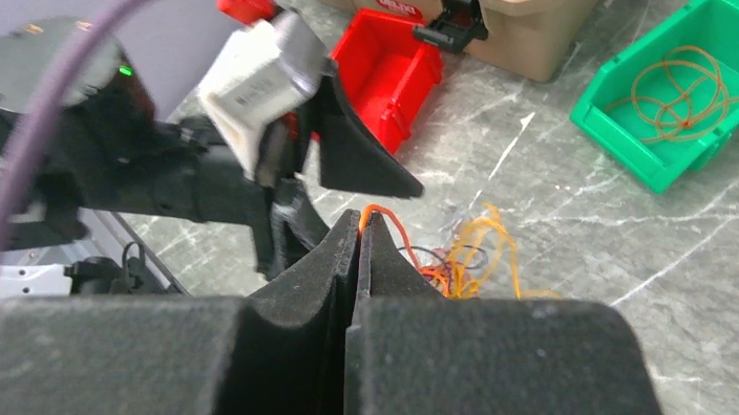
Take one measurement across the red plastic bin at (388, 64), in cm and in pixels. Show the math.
True size ~ 13.2 cm
Edge pixels: (337, 45), (424, 100)
Size in pixels = sqrt((424 - 337)**2 + (100 - 45)**2) = 103 px
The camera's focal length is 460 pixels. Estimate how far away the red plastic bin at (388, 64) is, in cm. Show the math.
Distance = focal length * true size / size in pixels = 460 * 13.2 / 103 = 59.0 cm
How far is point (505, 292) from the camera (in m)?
0.467
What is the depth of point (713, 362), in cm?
38.9
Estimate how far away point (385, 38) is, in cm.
62.2
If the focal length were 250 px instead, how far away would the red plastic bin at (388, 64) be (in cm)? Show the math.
Distance = focal length * true size / size in pixels = 250 * 13.2 / 103 = 32.0 cm
